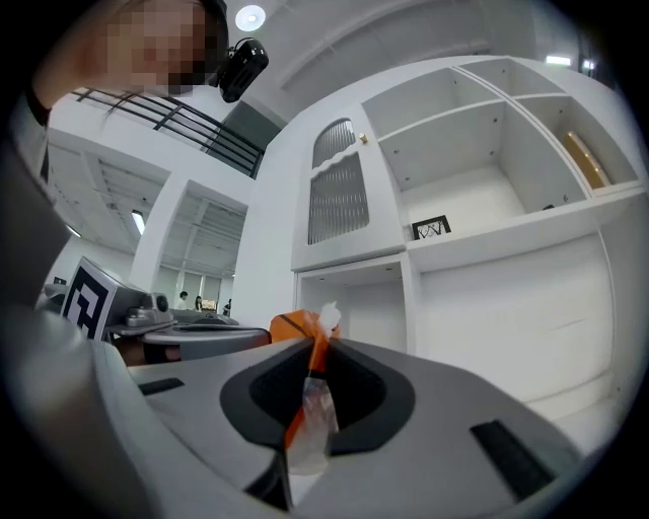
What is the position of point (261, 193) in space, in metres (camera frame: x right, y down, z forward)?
(-0.737, -0.737, 1.590)

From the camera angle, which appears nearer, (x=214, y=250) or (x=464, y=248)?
(x=464, y=248)

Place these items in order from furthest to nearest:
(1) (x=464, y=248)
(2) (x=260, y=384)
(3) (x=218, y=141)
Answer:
(3) (x=218, y=141) > (1) (x=464, y=248) > (2) (x=260, y=384)

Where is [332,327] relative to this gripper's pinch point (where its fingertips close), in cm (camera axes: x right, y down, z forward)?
(1.2, 0.3, 0.9)

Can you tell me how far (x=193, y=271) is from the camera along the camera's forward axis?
4.106 metres

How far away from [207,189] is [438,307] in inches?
84.97

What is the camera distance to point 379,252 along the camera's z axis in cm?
27.0

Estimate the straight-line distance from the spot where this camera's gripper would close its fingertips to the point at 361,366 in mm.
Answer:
46

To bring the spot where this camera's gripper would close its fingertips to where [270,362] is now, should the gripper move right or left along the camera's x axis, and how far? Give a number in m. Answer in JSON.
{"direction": "left", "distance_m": 0.021}

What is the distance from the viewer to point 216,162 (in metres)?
1.462

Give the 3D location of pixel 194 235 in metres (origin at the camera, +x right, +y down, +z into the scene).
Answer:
(-2.676, -0.450, 2.532)

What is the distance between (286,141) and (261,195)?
0.832 m

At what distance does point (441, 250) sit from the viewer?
0.242m

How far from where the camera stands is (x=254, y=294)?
106.3 cm

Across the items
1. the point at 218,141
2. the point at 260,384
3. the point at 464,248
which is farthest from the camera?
the point at 218,141

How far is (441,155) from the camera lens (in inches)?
13.64

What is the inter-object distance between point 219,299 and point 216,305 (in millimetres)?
274

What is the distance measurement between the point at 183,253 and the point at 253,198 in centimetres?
328.0

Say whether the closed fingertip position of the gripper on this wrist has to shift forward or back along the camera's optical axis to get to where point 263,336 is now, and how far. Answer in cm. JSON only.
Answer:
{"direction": "forward", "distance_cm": 2.2}

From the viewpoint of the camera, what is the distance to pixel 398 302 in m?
0.427

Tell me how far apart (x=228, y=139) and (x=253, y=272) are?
7.658ft

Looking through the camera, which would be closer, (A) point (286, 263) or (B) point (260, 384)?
(B) point (260, 384)

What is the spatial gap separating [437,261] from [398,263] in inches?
4.96

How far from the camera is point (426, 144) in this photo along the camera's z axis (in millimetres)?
325

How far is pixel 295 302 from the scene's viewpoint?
38.7cm

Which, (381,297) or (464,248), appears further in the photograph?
(381,297)

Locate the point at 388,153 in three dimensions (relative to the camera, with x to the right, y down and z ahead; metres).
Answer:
(0.181, -0.301, 0.373)
